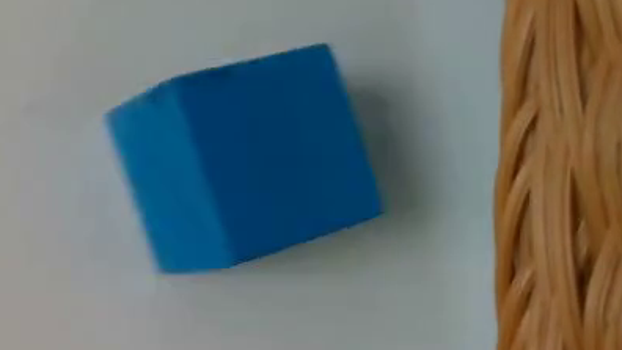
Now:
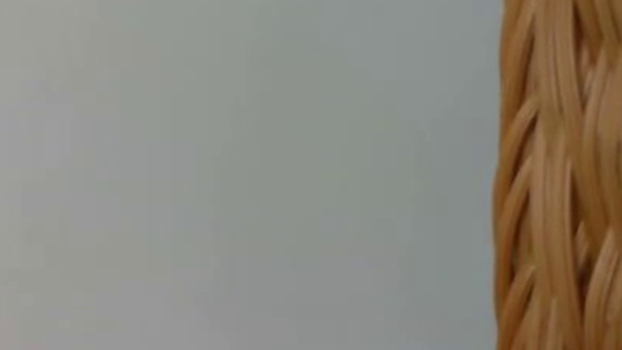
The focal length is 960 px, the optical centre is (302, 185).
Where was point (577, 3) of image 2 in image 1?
moved
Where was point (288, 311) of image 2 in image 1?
out of view
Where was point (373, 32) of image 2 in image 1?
out of view
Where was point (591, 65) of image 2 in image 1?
moved
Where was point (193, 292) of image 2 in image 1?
out of view
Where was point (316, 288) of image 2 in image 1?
out of view
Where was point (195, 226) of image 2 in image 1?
out of view
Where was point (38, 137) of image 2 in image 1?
out of view
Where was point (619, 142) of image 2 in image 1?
moved
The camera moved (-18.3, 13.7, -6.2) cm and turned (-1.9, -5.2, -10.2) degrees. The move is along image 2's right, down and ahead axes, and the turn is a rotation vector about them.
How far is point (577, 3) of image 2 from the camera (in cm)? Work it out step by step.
Match in image 1: it moved, so can't triangulate
Depth by eye ~ 10.4 cm
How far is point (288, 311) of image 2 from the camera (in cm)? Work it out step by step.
Match in image 1: out of view, so can't triangulate
Depth by eye ~ 27.5 cm
